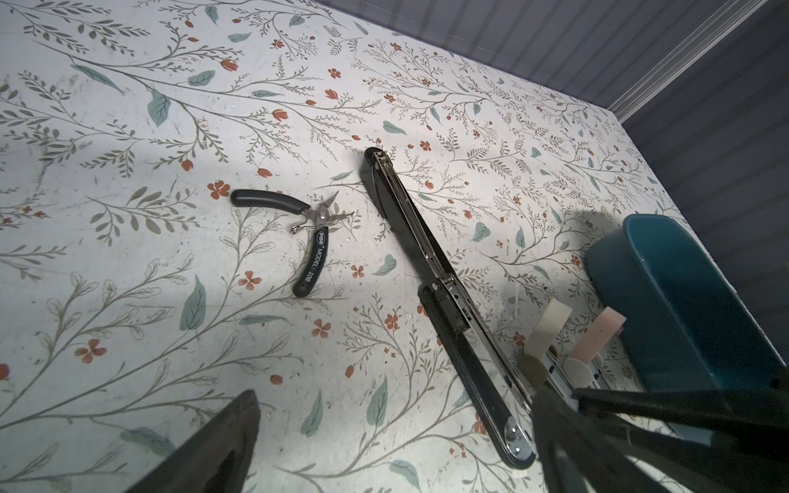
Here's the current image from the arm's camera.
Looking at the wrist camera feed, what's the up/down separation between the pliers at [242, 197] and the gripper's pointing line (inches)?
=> 0.8 up
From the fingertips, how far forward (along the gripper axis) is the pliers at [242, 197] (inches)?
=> 6.0
